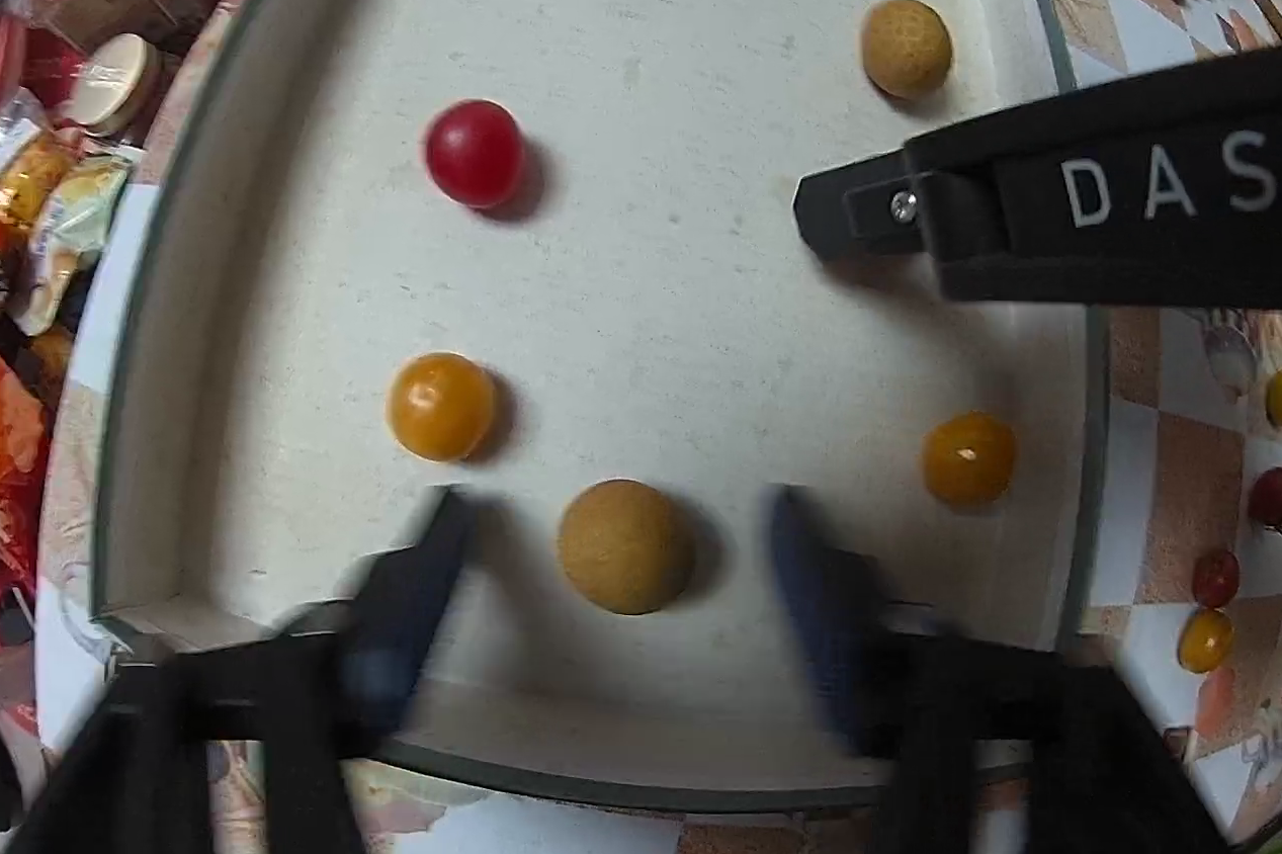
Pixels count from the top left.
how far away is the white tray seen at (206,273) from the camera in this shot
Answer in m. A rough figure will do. 0.12 m
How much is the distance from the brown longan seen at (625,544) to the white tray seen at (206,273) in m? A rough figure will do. 0.11 m
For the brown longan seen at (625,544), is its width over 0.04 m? no
